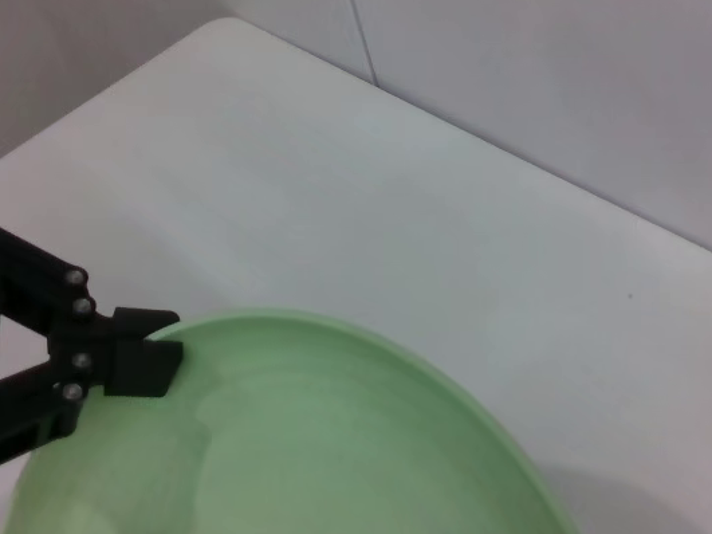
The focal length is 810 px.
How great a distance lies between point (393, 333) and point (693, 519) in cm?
18.3

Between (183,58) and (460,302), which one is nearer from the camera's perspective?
(460,302)

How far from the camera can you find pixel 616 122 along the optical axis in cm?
44.0

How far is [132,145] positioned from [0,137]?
0.597 meters

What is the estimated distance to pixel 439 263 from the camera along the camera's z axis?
0.489 meters

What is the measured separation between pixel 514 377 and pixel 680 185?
0.138 meters

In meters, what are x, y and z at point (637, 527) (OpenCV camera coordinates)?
(0.125, 0.116, 0.359)

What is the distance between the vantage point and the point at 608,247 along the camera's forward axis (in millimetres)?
465

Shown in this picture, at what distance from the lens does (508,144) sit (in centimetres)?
53.4

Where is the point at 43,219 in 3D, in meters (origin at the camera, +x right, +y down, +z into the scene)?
(-0.230, -0.035, 0.615)

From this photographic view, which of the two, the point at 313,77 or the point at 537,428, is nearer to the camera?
the point at 537,428

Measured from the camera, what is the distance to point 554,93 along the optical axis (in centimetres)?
46.2

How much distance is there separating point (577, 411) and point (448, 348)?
0.259 ft

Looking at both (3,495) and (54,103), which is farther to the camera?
(54,103)

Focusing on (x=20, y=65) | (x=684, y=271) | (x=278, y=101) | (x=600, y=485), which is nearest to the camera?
(x=600, y=485)

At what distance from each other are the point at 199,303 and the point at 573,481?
256 mm

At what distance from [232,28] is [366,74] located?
17.1cm

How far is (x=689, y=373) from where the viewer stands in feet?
1.316

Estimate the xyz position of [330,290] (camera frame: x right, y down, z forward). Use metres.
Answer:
(-0.016, 0.014, 0.497)

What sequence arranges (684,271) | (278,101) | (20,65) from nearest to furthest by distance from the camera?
(684,271) → (278,101) → (20,65)

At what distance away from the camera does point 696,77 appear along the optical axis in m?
0.375

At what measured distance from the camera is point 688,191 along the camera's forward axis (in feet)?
1.416

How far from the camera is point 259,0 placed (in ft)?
2.219
